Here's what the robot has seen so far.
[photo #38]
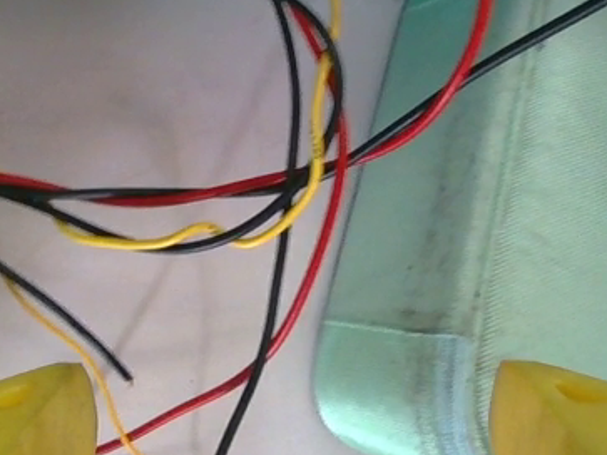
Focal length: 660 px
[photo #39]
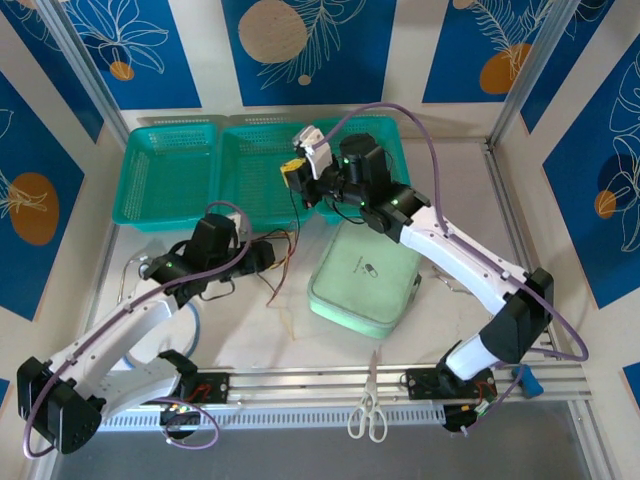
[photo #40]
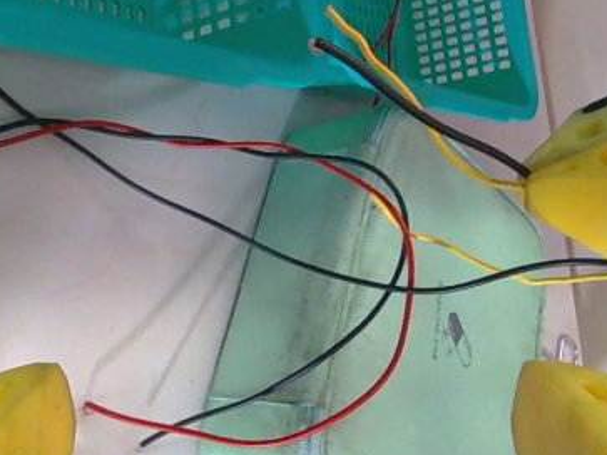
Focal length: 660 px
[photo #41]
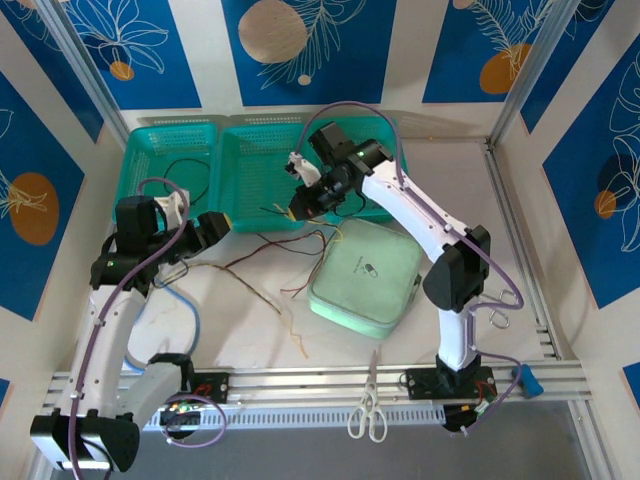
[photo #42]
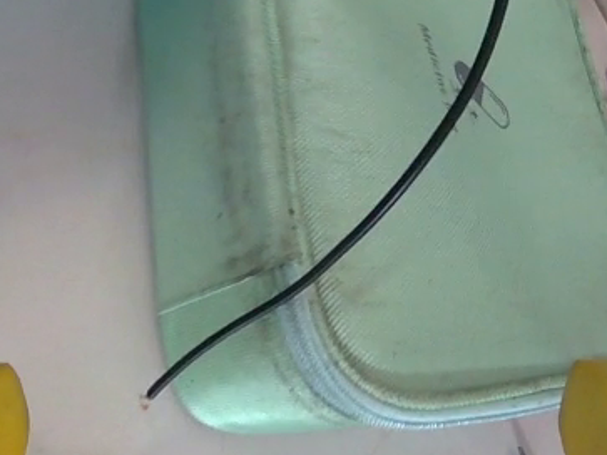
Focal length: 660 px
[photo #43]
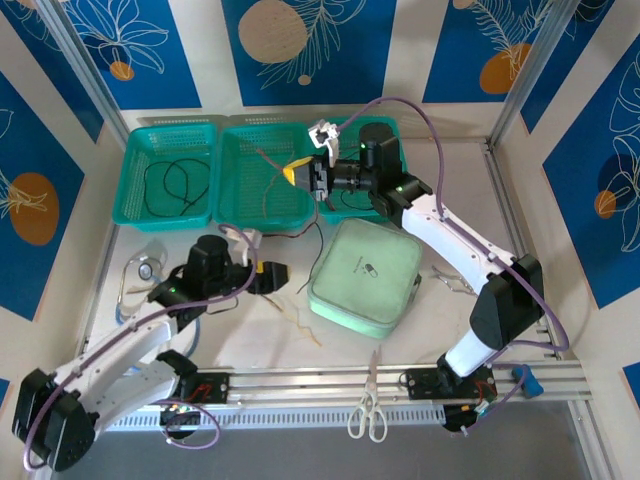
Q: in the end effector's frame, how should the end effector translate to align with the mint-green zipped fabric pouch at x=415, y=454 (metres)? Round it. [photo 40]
Translate 0.07 m right and 0.24 m down.
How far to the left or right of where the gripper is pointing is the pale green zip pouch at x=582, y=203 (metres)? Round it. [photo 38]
For the pale green zip pouch at x=582, y=203: 0.11 m right.
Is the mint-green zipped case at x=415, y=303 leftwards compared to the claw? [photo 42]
nope
